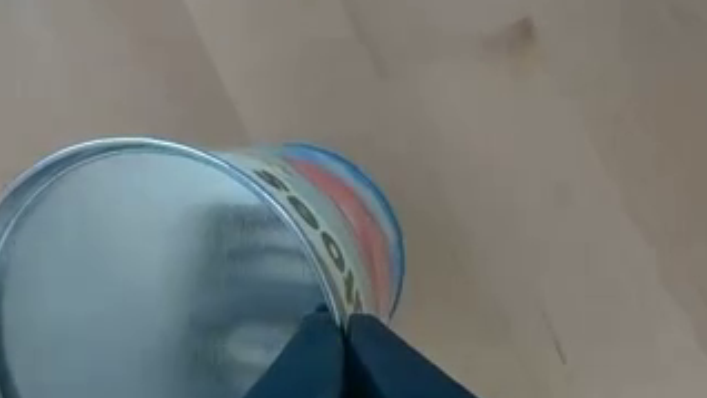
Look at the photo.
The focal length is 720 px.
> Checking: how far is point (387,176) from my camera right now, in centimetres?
Somewhere near 23.0 cm.
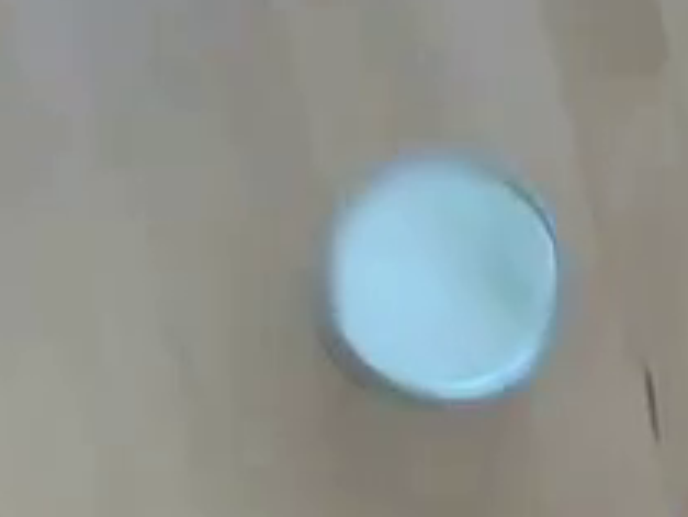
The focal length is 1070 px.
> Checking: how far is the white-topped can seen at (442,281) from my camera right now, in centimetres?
Somewhere near 30.3 cm.
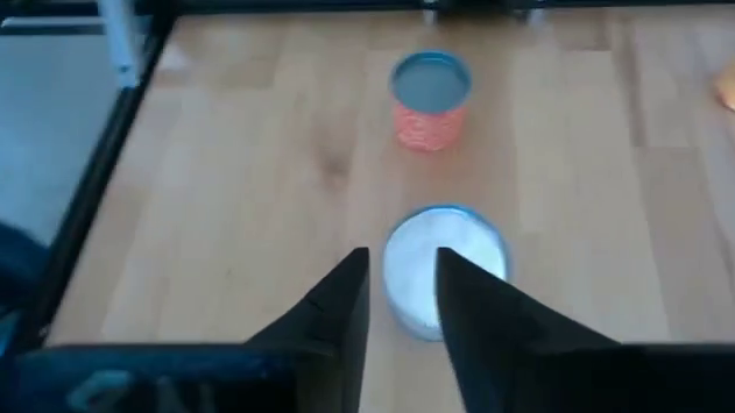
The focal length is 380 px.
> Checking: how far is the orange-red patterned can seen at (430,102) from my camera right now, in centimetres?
Somewhere near 29.0 cm.
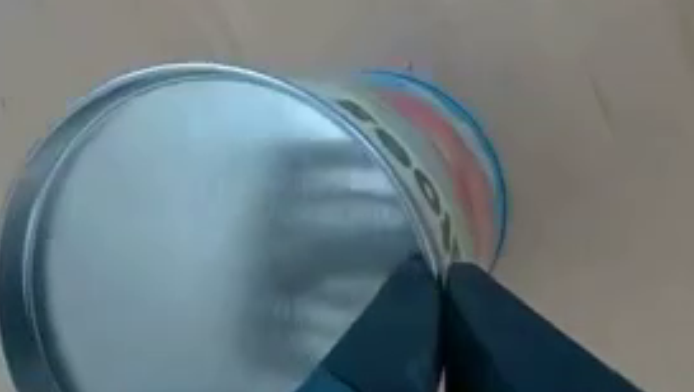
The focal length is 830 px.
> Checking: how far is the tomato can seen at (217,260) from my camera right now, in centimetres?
Somewhere near 12.3 cm.
